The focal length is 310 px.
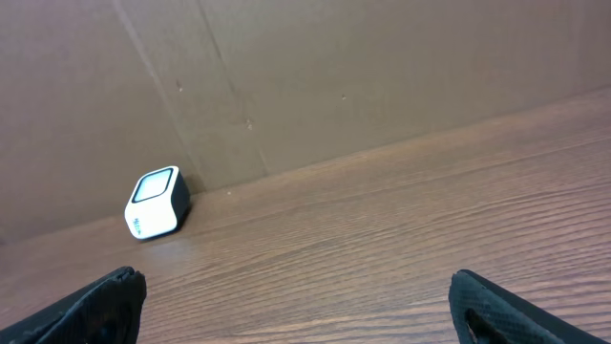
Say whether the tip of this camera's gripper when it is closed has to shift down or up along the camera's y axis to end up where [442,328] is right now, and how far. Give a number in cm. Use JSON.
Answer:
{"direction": "down", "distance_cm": 9.8}

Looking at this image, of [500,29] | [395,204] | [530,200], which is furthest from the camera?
[500,29]

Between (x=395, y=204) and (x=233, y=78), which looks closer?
(x=395, y=204)

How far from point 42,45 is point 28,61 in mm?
51

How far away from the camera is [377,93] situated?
577 mm

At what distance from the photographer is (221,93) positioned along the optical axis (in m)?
0.596

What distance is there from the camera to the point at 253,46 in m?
0.557

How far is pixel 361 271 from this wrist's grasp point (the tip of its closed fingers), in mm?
269

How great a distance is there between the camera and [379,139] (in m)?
0.614

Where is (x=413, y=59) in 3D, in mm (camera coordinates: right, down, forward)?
(197, -197, 548)

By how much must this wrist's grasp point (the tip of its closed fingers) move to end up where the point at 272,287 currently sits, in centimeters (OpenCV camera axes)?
(-3.5, 10.2, 27.0)

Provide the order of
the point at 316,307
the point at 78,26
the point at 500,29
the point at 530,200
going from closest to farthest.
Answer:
1. the point at 316,307
2. the point at 530,200
3. the point at 500,29
4. the point at 78,26

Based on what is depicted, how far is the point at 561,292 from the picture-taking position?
0.256 metres

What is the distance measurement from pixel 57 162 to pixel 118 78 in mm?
274

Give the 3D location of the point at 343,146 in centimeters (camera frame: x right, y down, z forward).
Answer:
(8.2, -4.8, 62.6)

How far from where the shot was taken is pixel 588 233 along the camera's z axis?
11.75 inches

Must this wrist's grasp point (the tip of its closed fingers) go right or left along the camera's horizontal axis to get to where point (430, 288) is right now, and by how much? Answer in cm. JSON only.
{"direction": "right", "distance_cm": 12.4}

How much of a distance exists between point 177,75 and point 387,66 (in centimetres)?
39.2

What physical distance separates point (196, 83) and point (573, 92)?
691 millimetres

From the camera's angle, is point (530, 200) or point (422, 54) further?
point (422, 54)

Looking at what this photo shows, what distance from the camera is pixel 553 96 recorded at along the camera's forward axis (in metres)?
0.555

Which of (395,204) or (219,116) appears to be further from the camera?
(219,116)

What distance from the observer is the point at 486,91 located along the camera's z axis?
0.561m

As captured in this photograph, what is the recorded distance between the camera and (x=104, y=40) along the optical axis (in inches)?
22.38

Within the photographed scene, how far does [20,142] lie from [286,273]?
27.79 inches

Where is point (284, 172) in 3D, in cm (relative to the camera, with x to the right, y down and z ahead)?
(-3.7, 0.4, 65.4)

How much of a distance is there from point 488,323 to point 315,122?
21.62 inches
